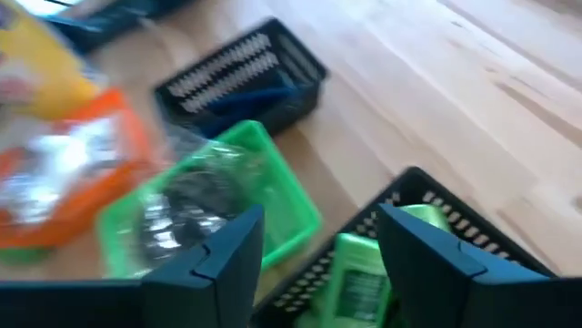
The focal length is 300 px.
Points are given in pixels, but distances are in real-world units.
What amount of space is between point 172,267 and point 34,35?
1.295ft

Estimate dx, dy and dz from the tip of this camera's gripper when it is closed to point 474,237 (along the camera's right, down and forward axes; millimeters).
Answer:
(106, 29, 82)

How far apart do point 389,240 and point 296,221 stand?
172mm

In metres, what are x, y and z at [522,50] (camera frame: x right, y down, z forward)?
(0.226, -0.114, 0.292)

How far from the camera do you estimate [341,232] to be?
0.646ft

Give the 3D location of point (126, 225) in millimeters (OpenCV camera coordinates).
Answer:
(-144, 52, 248)

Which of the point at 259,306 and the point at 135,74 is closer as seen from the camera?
the point at 259,306

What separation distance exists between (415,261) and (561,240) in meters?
0.213

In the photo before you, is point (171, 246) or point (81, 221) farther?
point (81, 221)

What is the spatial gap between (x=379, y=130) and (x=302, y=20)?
0.648 feet

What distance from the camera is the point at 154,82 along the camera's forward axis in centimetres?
39.3

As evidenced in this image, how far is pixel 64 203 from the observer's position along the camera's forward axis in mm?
255

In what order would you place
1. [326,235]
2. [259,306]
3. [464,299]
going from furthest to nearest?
1. [326,235]
2. [259,306]
3. [464,299]

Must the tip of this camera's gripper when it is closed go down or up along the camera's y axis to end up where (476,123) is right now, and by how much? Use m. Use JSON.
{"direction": "up", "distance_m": 0.056}

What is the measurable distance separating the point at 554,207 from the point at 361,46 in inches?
9.43

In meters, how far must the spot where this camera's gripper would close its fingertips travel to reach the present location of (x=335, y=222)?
0.152

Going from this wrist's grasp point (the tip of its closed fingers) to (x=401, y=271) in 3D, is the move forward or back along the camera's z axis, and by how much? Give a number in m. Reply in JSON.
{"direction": "back", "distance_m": 0.024}

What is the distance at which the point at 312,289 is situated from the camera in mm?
200

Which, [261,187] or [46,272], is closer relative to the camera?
[261,187]

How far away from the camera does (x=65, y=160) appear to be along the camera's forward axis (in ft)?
0.843

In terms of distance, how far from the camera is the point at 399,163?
26.7cm

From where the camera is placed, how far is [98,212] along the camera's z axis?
291mm

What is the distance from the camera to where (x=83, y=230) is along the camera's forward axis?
0.302 metres

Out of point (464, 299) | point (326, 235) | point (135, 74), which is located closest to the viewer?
point (464, 299)

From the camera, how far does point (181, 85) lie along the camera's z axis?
0.314 metres

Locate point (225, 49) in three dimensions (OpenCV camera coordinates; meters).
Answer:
(-0.074, -0.121, 0.310)

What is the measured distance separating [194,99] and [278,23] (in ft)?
0.408
